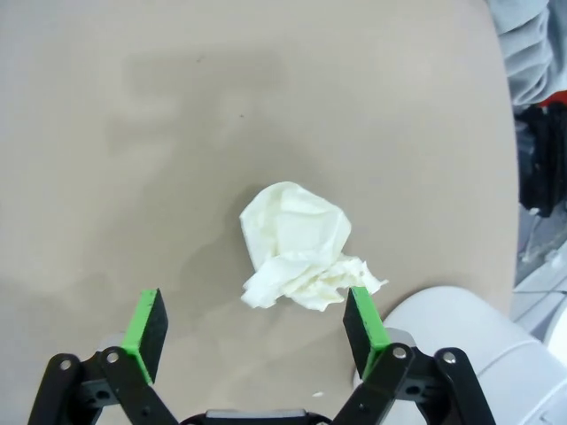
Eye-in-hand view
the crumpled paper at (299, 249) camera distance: 5.9 inches
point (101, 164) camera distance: 5.8 inches
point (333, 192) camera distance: 7.4 inches
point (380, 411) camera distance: 2.9 inches
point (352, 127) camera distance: 7.0 inches
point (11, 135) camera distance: 5.0 inches
